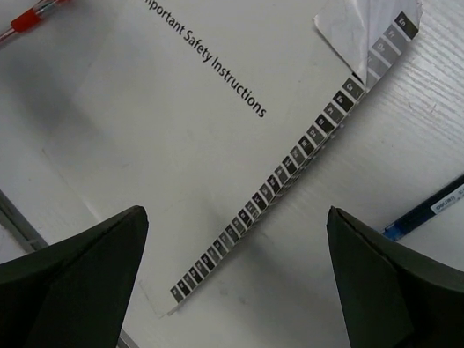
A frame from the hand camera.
**Question:** What distance along the pointing axis separates the jaws from the pen at (48, 4)?
1. 20.4 cm
2. 40.2 cm
**Answer:** 1.

**Question:** so is the pen at (48, 4) left of the tool tip or what
1. No
2. Yes
**Answer:** 2.

